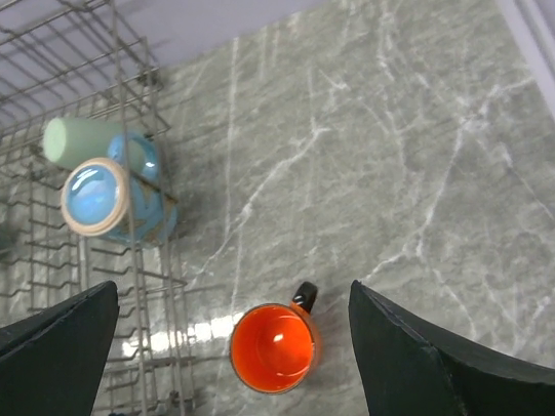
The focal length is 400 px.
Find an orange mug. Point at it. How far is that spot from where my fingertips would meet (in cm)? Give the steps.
Where the fingertips would meet: pixel (230, 294), depth ≈ 14.9 cm
Orange mug: pixel (274, 340), depth ≈ 47.8 cm
Forward = object depth - fingertip depth = 47.8 - 14.9 = 32.9 cm
Right of the fingertips ≈ 4.1 cm
Down from the fingertips ≈ 9.6 cm
Straight-line distance = sqrt(forward^2 + right^2 + down^2) = sqrt(32.9^2 + 4.1^2 + 9.6^2) = 34.5 cm
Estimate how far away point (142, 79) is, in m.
0.61
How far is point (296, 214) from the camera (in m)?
0.51
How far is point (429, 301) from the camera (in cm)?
44.6
